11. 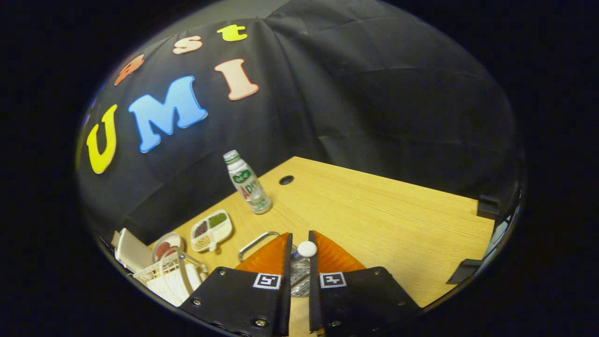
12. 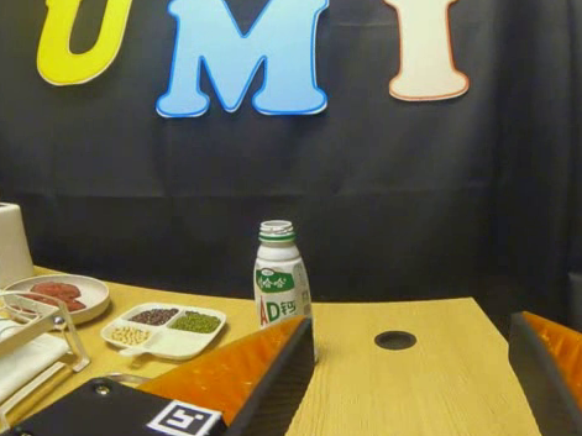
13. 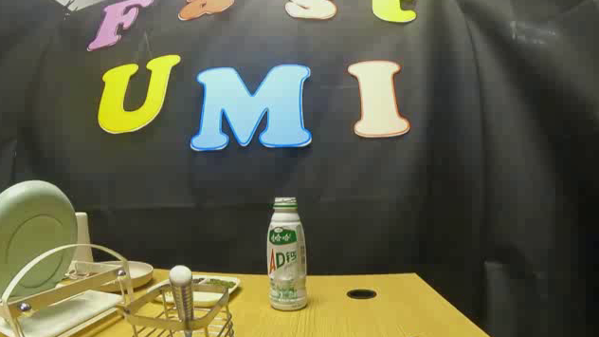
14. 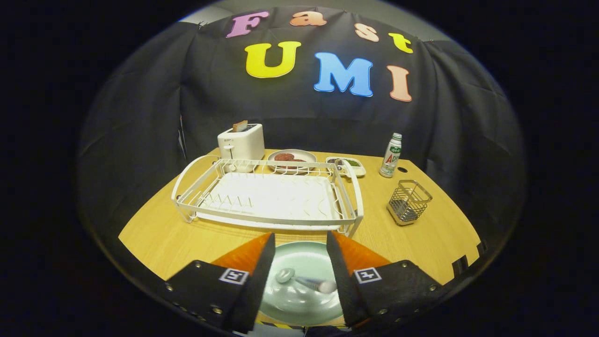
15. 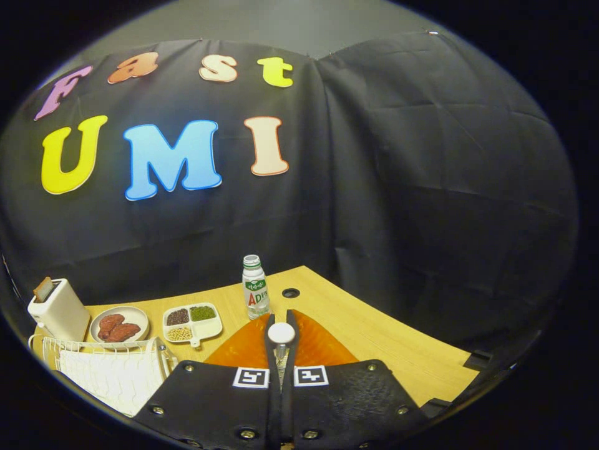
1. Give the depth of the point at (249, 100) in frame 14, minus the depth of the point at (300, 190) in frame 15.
-7.4 in.
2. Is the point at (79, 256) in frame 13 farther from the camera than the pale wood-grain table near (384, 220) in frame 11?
Yes.
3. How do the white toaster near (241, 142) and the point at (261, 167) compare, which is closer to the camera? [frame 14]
The white toaster near (241, 142).
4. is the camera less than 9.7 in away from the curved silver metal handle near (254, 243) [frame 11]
No.
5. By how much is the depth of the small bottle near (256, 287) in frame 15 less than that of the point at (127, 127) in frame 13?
18.7 in.
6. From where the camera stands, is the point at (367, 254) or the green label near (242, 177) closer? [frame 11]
The point at (367, 254).
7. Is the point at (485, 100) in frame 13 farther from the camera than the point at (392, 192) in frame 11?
Yes.
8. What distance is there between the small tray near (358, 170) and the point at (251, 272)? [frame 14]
Around 23.3 in.
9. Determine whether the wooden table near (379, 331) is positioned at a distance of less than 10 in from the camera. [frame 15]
No.
